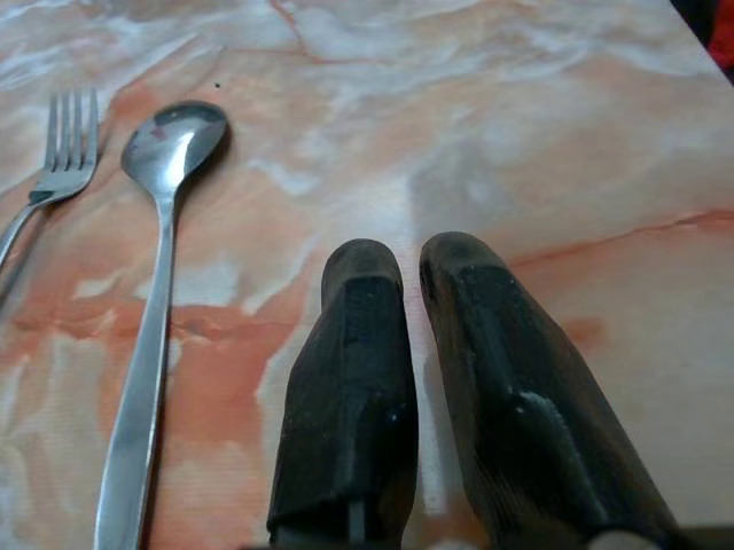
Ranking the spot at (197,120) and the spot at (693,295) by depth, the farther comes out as the spot at (197,120).
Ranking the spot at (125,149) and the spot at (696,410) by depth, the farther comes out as the spot at (125,149).
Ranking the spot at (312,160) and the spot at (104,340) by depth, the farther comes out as the spot at (312,160).
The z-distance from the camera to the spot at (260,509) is 11 cm.
